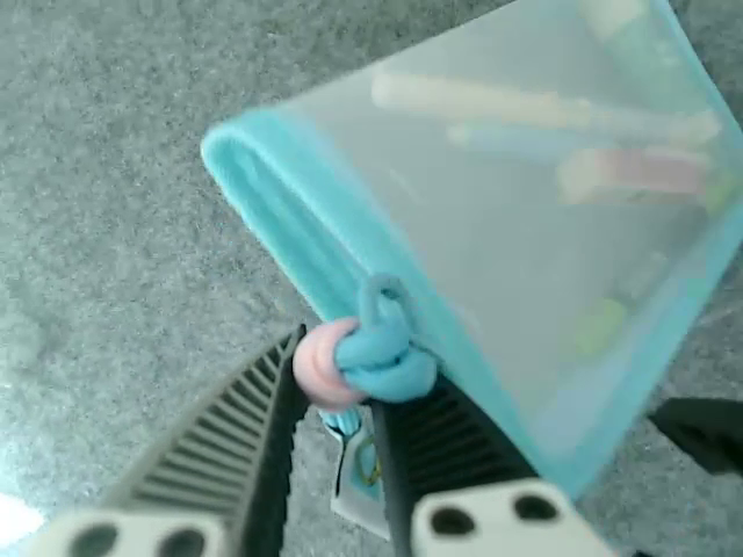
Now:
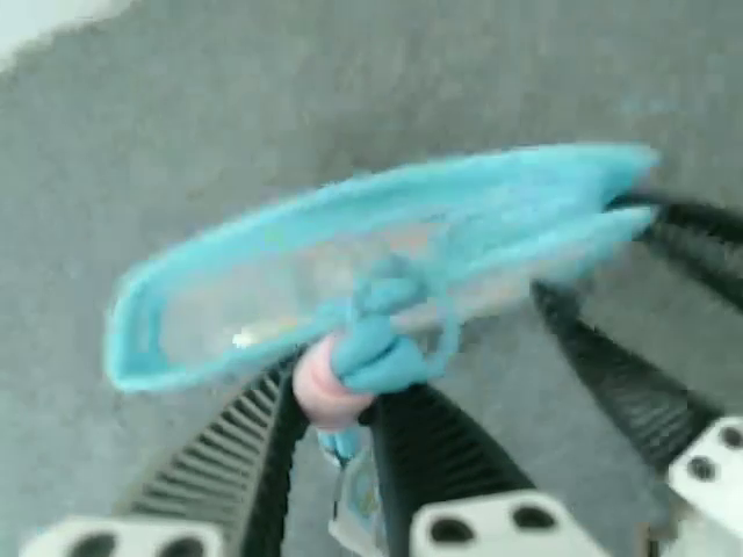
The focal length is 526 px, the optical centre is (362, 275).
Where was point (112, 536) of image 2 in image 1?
on the gripper
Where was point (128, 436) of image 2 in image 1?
hidden
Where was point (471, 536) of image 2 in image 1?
on the gripper
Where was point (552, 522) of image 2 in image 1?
on the gripper
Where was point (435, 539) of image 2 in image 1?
on the gripper
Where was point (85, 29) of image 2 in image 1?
out of view
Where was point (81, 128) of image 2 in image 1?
out of view
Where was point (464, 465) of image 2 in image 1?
on the gripper
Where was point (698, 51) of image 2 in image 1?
out of view
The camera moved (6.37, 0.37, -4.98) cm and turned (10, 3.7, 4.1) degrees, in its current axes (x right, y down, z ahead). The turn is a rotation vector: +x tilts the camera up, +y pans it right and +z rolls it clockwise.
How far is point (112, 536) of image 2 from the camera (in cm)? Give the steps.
Same point in image 1: it moves with the camera, so can't triangulate
Depth: about 7.1 cm
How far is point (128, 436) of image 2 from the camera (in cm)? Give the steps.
Same point in image 1: hidden, so can't triangulate
Depth: about 28.0 cm
